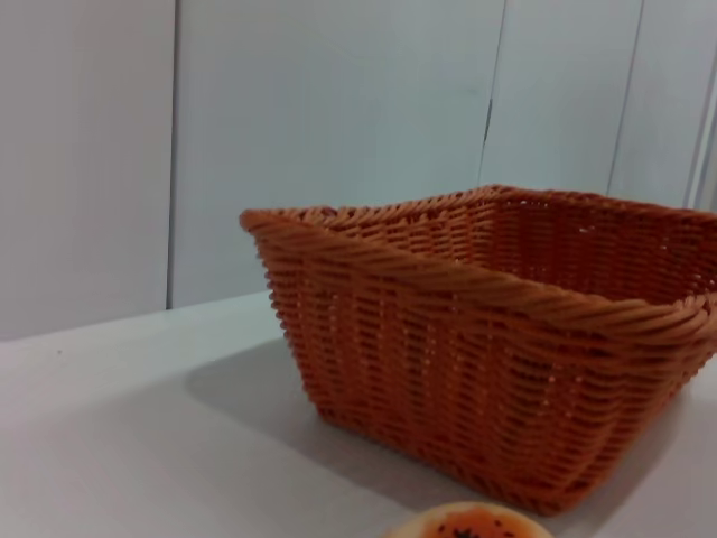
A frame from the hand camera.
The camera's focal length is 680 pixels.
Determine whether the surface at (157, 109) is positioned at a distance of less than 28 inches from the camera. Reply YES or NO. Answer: YES
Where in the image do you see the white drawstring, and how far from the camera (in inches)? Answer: No white drawstring visible
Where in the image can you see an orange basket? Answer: (493, 335)
